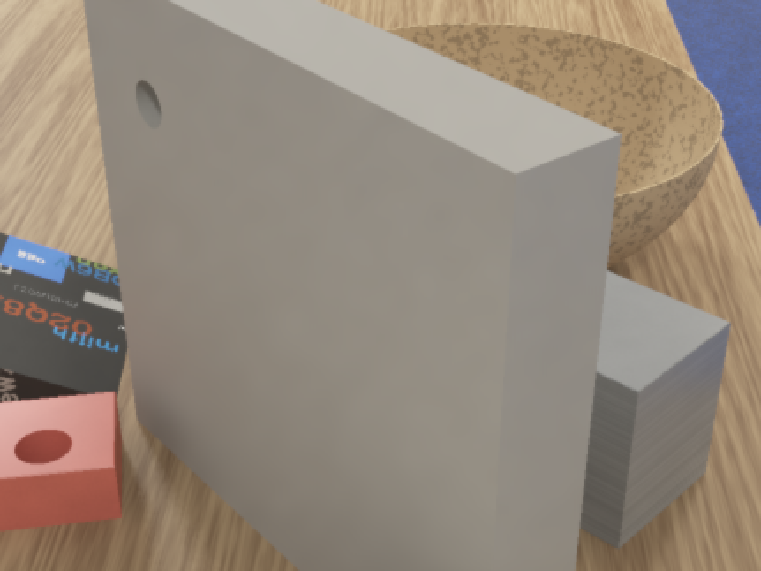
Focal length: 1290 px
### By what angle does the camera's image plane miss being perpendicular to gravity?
59°

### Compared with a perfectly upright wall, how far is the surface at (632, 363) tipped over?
90°

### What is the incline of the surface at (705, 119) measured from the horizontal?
81°

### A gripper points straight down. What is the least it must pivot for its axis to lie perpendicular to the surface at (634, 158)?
46°

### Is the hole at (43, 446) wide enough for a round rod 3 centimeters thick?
no

